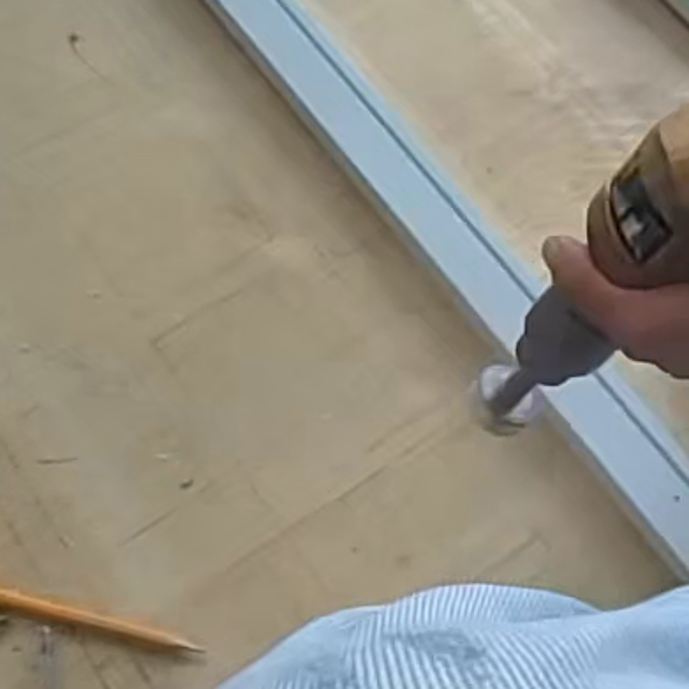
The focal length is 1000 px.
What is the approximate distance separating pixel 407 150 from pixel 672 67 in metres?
0.204

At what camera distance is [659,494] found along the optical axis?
57.5 centimetres

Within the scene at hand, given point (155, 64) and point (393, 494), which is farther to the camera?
point (155, 64)

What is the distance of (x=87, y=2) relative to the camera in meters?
0.732

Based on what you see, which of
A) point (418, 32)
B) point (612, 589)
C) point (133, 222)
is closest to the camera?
point (612, 589)

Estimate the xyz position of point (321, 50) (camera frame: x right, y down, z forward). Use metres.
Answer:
(-0.016, -0.203, 0.714)

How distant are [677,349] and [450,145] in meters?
0.345

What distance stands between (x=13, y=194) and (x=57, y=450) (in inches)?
7.29

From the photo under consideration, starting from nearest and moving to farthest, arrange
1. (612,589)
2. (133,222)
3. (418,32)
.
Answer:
(612,589) → (133,222) → (418,32)

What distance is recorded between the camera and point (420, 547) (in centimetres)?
57.1

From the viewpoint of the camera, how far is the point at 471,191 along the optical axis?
0.671 m

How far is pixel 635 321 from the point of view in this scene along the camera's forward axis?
0.373m

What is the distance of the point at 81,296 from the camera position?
62.9 centimetres

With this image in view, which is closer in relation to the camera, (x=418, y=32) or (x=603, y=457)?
(x=603, y=457)

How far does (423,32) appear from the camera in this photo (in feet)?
2.397

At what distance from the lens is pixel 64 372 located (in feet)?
1.982

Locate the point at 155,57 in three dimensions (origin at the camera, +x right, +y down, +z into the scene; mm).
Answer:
(-130, -198, 716)

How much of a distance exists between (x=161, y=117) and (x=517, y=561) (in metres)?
0.378

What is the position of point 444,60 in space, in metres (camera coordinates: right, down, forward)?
(0.070, -0.197, 0.718)

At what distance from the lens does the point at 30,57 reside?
71.3 cm

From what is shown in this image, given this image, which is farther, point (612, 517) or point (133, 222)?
point (133, 222)

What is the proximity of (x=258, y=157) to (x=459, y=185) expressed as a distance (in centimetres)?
13.5

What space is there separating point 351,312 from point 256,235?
8.2 cm
